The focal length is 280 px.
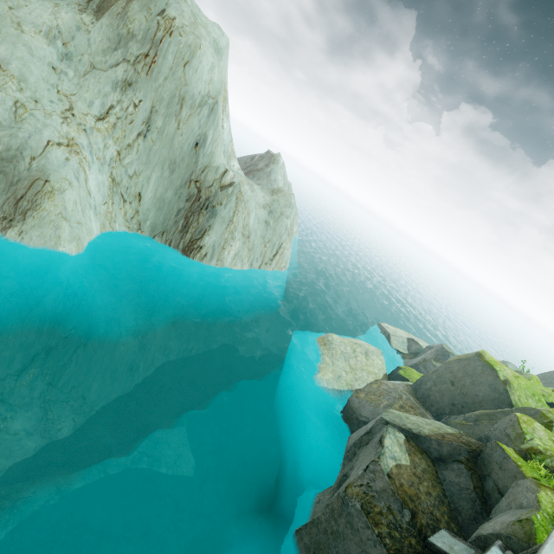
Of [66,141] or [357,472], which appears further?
[66,141]

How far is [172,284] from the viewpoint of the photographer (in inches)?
786

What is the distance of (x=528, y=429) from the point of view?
9617 mm

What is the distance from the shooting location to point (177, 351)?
2109 centimetres

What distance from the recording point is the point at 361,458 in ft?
32.6

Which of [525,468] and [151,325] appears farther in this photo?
[151,325]

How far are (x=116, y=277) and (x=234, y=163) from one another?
14507 mm

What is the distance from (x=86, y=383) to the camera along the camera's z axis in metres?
16.8

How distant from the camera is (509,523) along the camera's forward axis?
6.35 meters

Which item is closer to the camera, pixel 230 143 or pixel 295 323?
pixel 230 143

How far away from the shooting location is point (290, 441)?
1525cm

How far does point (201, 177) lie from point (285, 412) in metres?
16.4

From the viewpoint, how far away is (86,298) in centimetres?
1525

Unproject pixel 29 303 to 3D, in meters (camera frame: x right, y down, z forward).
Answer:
(-12.50, 1.34, 14.02)

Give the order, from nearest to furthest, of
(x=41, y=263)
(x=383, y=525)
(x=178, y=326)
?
(x=383, y=525) → (x=41, y=263) → (x=178, y=326)

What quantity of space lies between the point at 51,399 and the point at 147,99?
59.9ft

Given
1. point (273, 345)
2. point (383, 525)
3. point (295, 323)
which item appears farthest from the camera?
point (295, 323)

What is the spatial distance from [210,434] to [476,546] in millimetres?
11656

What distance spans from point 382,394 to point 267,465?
7.31 m

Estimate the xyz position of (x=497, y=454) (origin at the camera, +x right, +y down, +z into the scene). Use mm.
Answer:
(6878, 5554, 8648)

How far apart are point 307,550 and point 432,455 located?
17.1 feet

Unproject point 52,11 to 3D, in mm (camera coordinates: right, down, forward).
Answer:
(-11397, -13462, 14055)

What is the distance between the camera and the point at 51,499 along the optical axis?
9.68 m
